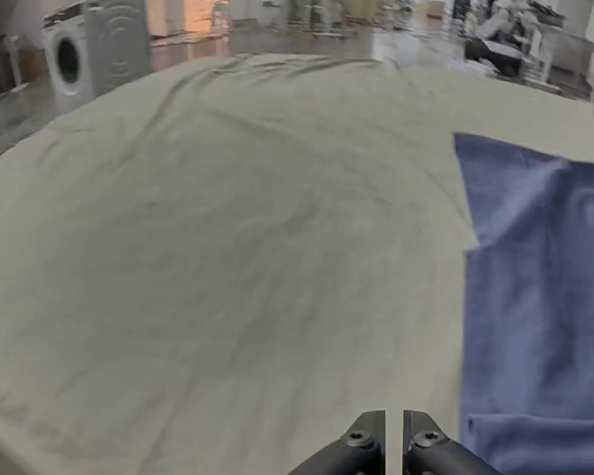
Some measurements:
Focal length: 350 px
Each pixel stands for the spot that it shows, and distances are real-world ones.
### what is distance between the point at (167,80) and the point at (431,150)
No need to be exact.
0.67 m

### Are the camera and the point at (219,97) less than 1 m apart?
yes

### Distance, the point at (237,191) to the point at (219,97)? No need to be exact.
0.37 m

